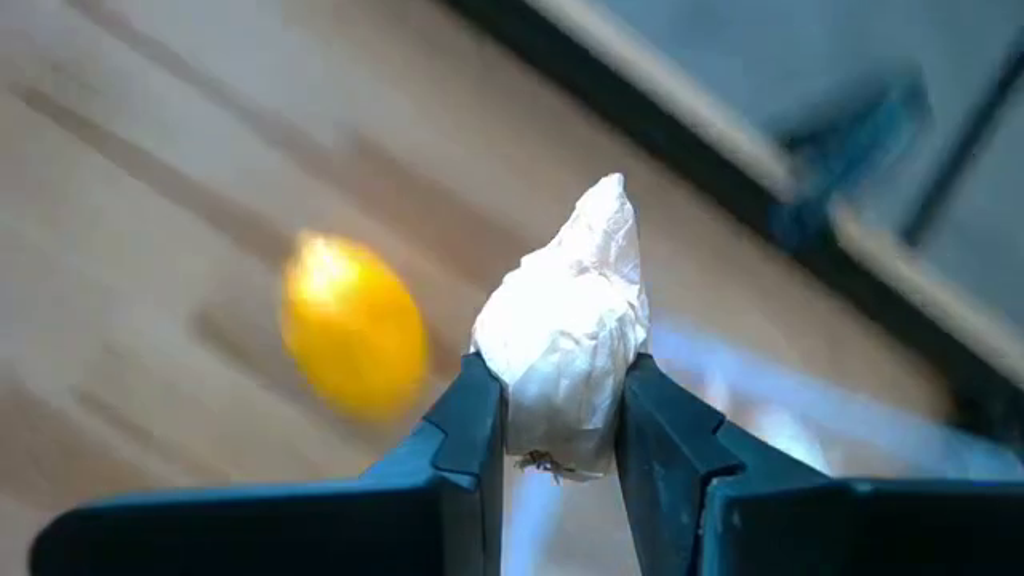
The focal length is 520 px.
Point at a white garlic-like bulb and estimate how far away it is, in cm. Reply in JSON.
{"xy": [564, 346], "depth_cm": 9.1}
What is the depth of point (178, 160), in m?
0.22
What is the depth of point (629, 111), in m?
0.24
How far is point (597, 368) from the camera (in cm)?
9.1
